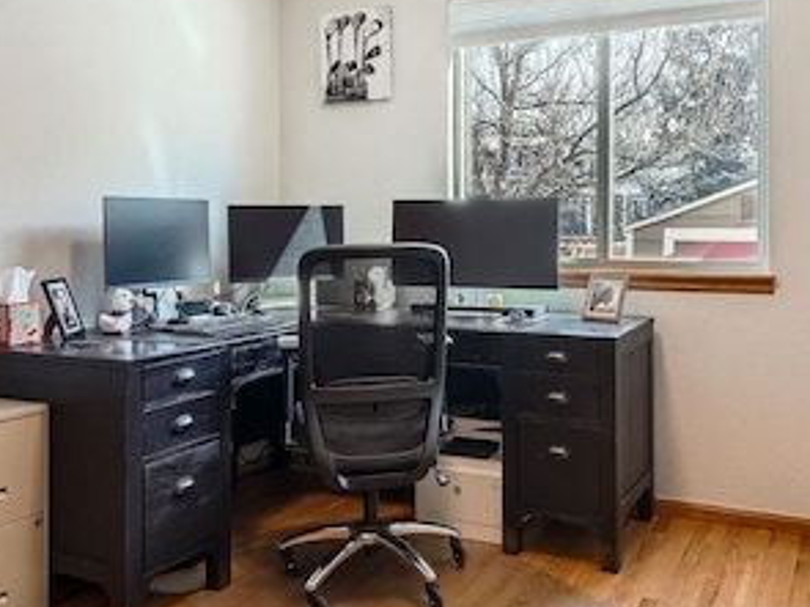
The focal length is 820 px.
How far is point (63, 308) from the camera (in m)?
2.780
